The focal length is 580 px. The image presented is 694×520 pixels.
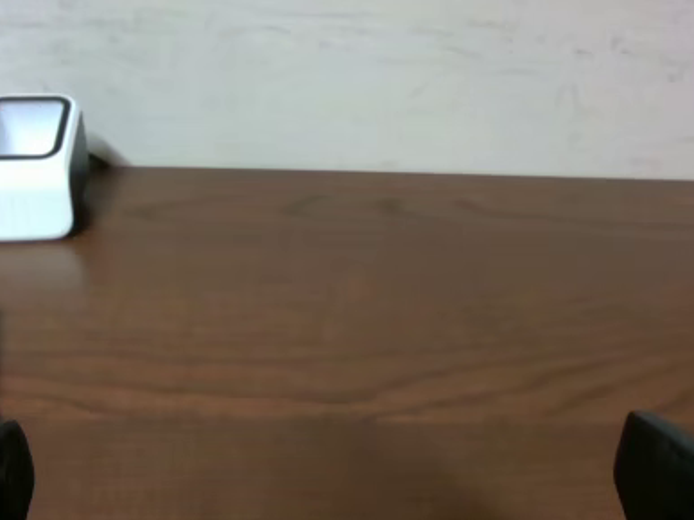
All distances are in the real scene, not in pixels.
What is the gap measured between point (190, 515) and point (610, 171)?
0.557 meters

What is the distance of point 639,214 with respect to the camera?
56.4cm

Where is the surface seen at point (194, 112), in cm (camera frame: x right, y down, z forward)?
(-15.3, -14.8, 57.3)

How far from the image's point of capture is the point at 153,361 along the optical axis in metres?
0.349

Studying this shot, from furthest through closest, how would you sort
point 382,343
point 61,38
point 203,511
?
1. point 61,38
2. point 382,343
3. point 203,511

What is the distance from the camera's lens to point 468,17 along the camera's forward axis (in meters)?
0.547

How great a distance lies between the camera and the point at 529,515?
276mm

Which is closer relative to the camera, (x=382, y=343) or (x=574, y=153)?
(x=382, y=343)

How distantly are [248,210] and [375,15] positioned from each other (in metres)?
0.216

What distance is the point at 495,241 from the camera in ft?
1.649

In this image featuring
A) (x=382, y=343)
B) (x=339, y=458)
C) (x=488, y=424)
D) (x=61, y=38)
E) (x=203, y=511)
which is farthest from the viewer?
(x=61, y=38)

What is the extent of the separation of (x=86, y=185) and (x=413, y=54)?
0.340 m

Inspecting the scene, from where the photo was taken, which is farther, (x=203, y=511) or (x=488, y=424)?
(x=488, y=424)

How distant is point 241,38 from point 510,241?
30.8 centimetres

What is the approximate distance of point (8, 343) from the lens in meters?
0.353

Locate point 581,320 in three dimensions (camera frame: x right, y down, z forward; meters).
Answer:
(0.162, 0.042, 0.413)

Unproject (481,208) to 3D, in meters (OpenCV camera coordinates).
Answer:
(0.126, -0.048, 0.556)

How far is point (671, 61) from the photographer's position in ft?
1.911

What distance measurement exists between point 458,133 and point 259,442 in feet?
1.342

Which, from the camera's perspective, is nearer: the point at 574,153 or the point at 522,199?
the point at 522,199

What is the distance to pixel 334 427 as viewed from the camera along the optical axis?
314 mm

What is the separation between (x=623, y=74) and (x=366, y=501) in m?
0.502

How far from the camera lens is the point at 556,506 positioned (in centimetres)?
28.1
